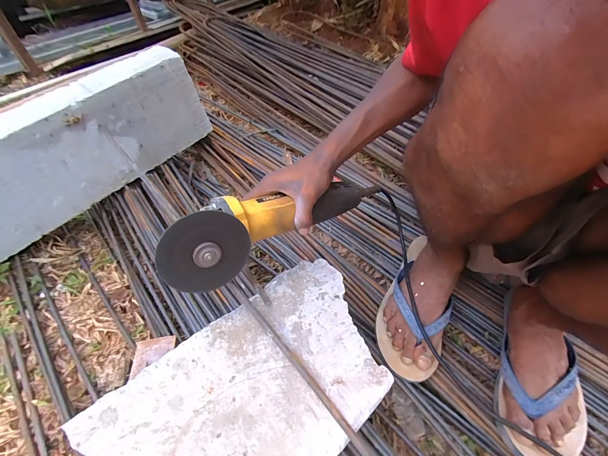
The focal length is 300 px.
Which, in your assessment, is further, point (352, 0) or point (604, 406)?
point (352, 0)

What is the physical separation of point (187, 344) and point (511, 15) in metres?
0.391

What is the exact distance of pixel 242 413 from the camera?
0.304 m

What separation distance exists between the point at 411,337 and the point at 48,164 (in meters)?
0.728

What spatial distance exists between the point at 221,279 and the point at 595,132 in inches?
13.07

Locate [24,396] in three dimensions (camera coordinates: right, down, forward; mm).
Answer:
(-417, 253, 463)

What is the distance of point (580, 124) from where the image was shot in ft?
0.411

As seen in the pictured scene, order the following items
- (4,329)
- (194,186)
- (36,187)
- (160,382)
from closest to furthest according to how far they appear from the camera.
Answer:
(160,382)
(4,329)
(36,187)
(194,186)

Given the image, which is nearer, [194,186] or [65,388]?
[65,388]

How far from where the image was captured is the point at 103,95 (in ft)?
1.947

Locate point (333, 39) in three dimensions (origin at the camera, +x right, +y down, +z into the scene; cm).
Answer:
(13.8, -86.1, 136.2)

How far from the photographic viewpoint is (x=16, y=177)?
0.562 metres

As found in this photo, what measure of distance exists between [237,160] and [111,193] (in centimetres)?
30.3

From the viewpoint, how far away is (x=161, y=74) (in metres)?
0.645

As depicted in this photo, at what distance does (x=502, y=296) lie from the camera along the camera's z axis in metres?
0.531

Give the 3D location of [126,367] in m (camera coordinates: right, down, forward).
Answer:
(-0.282, 0.223, 0.487)

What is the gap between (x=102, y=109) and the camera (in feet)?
1.971

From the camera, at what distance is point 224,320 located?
374 mm

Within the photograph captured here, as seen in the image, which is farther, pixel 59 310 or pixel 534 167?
pixel 59 310

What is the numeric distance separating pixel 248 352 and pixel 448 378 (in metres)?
0.324

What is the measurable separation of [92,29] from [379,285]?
6.940ft

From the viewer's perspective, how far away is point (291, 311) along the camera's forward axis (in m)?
0.386

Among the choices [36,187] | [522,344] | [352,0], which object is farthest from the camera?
[352,0]
